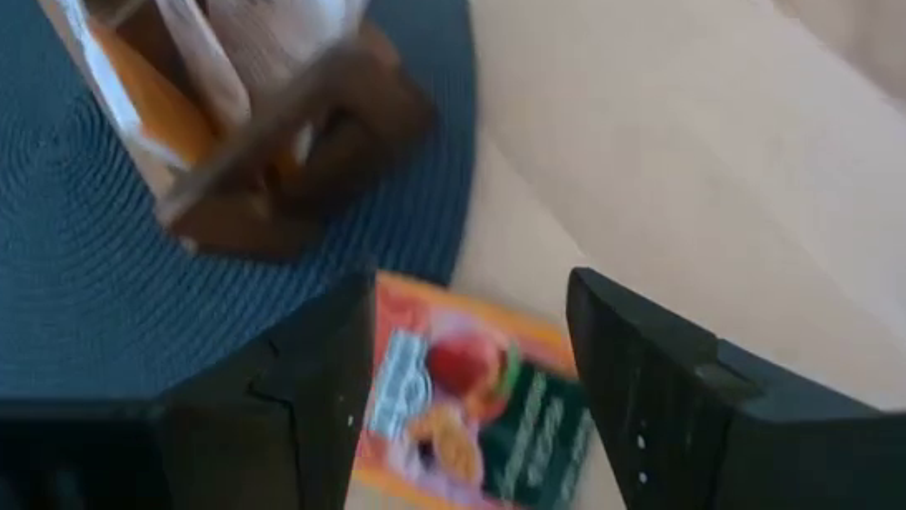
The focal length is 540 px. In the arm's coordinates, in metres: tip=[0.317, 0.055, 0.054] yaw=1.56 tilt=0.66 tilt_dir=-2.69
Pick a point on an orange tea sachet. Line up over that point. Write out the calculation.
Orange tea sachet: pixel (468, 409)
Going straight down, the gripper lands at: (529, 311)
Error right in the image ≈ -0.019 m
Error up in the image ≈ -0.029 m
Image right, in the arm's axes = (cos(yaw), sin(yaw)) = (cos(1.56), sin(1.56)) = (0.011, 1.000)
Image up, in the arm's axes = (-sin(yaw), cos(yaw)) = (-1.000, 0.011)
Move = error right × image right + error up × image up = -0.019 × (0.011, 1.000) + (-0.029) × (-1.000, 0.011) = (0.029, -0.019) m
New position = tip + move = (0.317, 0.055) + (0.029, -0.019) = (0.346, 0.036) m
Distance to move = √(0.029² + (-0.019)²) = 0.035 m
Already lined up (within 0.02 m)? 0.035 ≥ 0.02, so no
